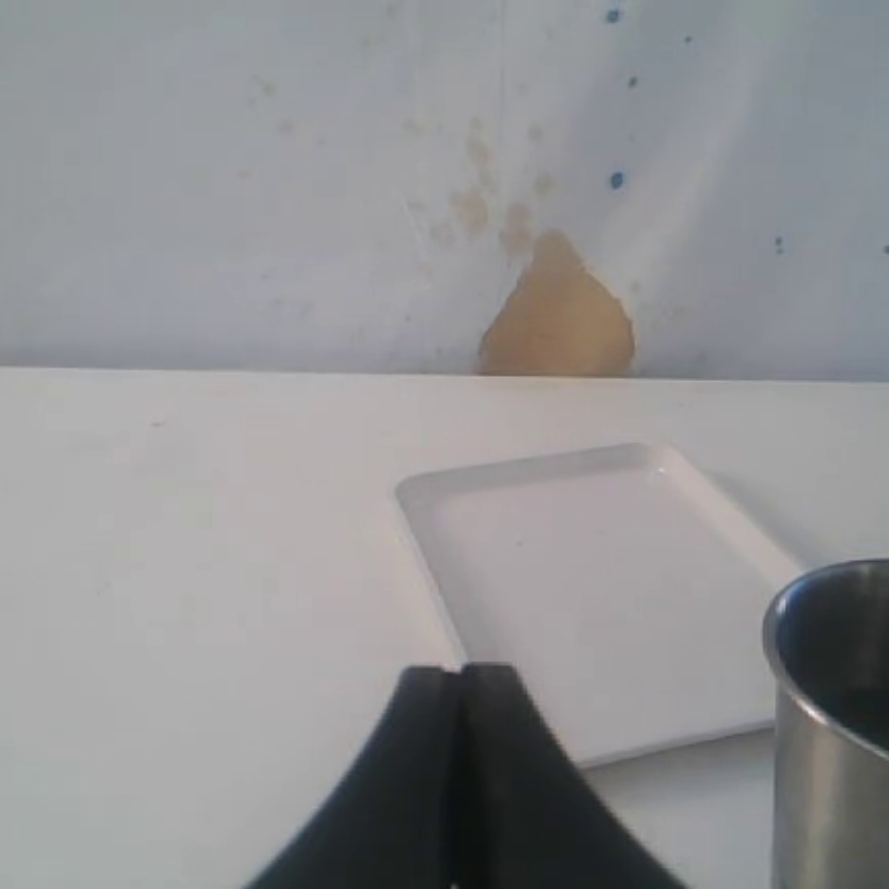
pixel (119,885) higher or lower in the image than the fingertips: lower
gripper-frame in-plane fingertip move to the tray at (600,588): right 8 cm and down 17 cm
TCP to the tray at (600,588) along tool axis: 35 cm
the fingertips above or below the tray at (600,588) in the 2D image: below
